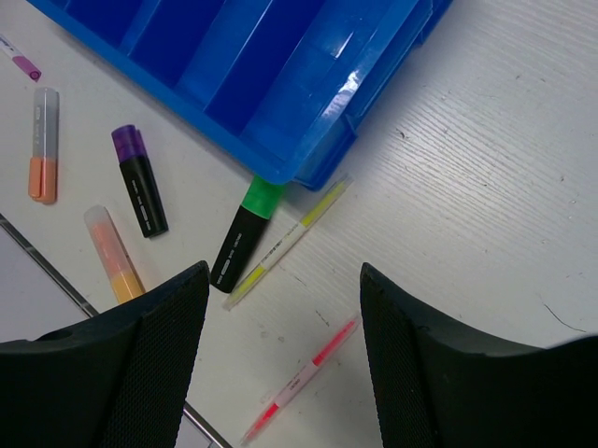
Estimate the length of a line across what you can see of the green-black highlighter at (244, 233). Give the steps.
True size ~ 2.4 cm
Opposite edges: (231, 227), (258, 240)
Size in the image = sqrt((258 - 231)**2 + (240 - 227)**2) = 30 px
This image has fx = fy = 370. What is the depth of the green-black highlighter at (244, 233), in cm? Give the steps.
Depth = focal length * true size / size in the image = 370 * 2.4 / 30 = 29.6 cm
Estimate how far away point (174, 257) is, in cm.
33.4
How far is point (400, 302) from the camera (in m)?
0.102
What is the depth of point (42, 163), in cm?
37.0
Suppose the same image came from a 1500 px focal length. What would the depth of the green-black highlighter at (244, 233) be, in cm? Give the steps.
Depth = focal length * true size / size in the image = 1500 * 2.4 / 30 = 120.0 cm
